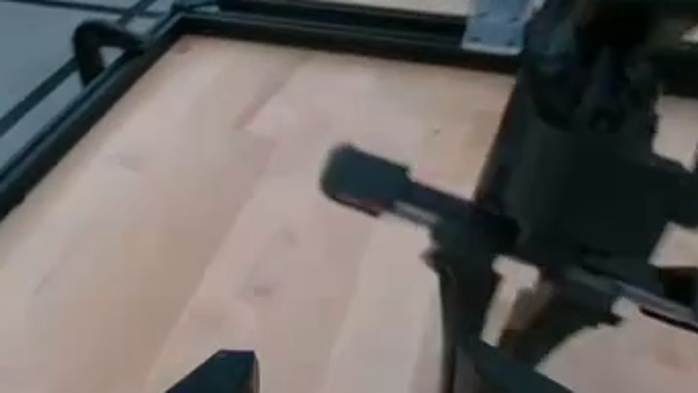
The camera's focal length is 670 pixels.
The direct distance between the surface at 506,187 and the surface at 207,226 works out to 0.242 metres.
Of the surface at 72,371 and the surface at 506,187, the more remote from the camera is the surface at 72,371.
Checking the surface at 394,13 against the surface at 349,383, the one with less depth is the surface at 349,383.
The surface at 394,13 and the surface at 52,13 sit about 2.455 metres from each other.
The z-distance from the camera to the surface at 207,226 is 0.445 metres.
The photo places the surface at 52,13 at a depth of 2.694 metres.
Looking through the camera, the surface at 207,291 is about 0.398 metres away.
